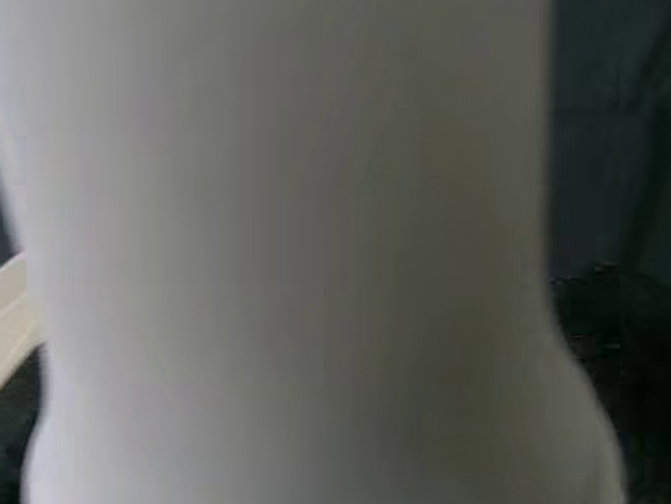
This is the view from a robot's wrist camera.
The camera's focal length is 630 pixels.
[INFO] real distance the point at 668,20 to the point at 20,28: 30.5 centimetres
[INFO] the point at 385,252 ↔ the point at 450,71 distance: 3.0 centimetres
[INFO] depth at the point at 20,28: 7.7 centimetres
[INFO] which nearer the point at 645,243 vs the point at 450,71: the point at 450,71
[INFO] closest between the point at 668,20 and the point at 476,51: the point at 476,51
[INFO] distance the point at 147,115 to the point at 476,51: 5.2 centimetres
